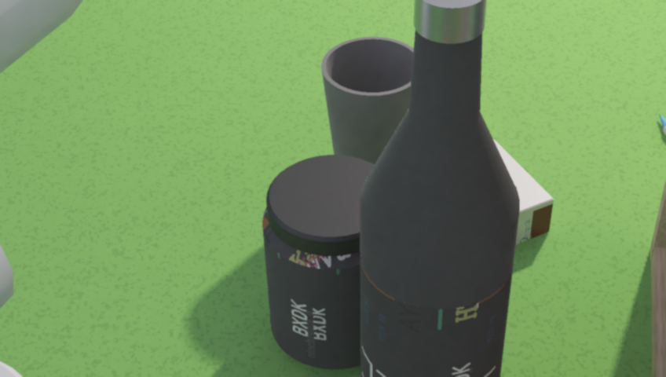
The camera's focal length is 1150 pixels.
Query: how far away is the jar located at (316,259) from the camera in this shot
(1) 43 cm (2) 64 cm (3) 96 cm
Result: (2)
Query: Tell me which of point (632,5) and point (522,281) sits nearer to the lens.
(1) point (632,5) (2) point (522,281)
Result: (2)
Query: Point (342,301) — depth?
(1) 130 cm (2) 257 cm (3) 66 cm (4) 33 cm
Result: (3)
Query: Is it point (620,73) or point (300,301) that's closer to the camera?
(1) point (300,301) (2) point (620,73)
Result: (1)
